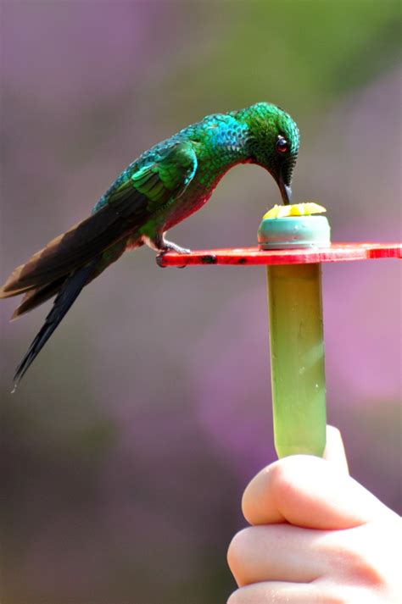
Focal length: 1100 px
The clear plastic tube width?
0.6 inches.
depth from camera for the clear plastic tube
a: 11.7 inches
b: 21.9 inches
a
